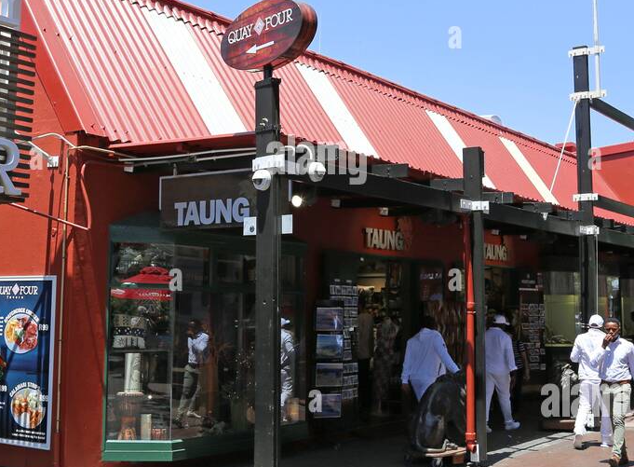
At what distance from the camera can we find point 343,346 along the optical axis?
12575 millimetres

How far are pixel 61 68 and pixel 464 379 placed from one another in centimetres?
666

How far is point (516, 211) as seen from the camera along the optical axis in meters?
12.4

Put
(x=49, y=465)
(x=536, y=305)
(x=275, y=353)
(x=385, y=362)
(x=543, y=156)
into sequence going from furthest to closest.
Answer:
(x=543, y=156) → (x=536, y=305) → (x=385, y=362) → (x=49, y=465) → (x=275, y=353)

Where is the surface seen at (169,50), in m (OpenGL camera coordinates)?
(-2.05, 2.55, -11.87)

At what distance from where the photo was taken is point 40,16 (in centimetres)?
1047

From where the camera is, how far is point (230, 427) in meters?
10.9

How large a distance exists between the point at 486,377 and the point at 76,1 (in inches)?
311

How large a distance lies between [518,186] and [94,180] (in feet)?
35.5

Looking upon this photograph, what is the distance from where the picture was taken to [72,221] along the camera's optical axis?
979 centimetres

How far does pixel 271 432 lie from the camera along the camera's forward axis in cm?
806

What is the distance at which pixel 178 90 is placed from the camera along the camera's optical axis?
36.9 ft

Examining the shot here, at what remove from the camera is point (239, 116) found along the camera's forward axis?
11660mm

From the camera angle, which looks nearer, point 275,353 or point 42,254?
point 275,353

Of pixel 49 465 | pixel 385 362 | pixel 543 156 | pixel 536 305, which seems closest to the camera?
pixel 49 465

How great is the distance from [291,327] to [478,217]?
116 inches

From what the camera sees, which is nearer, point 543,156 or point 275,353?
point 275,353

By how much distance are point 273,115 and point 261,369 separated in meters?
2.45

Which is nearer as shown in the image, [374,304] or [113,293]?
[113,293]

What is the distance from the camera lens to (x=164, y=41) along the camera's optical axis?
11964 millimetres

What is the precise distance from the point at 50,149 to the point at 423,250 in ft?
23.9

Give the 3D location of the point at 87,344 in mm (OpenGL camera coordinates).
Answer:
(-2599, -1247, -9721)

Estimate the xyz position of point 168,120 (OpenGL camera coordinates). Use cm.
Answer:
(-183, 140, -1053)
